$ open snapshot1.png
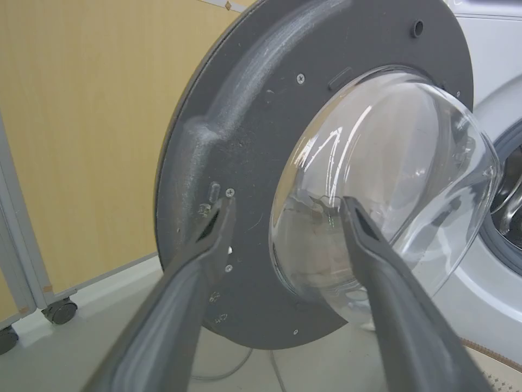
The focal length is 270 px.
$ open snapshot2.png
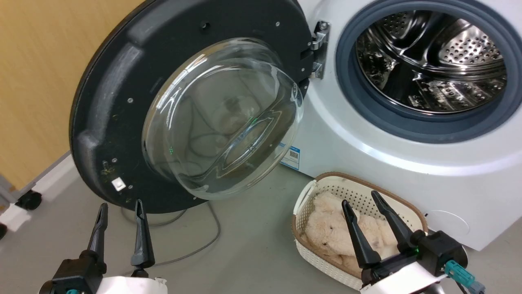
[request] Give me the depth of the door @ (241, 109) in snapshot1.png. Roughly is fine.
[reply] 20cm
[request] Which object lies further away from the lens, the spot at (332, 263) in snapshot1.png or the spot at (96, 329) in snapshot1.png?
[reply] The spot at (96, 329) in snapshot1.png
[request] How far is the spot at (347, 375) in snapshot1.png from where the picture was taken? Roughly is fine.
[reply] 61cm
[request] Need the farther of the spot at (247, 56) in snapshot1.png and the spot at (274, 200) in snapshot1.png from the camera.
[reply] The spot at (274, 200) in snapshot1.png
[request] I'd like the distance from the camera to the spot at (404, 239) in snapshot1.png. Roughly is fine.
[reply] 26cm
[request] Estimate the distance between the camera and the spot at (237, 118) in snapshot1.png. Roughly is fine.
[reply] 20cm
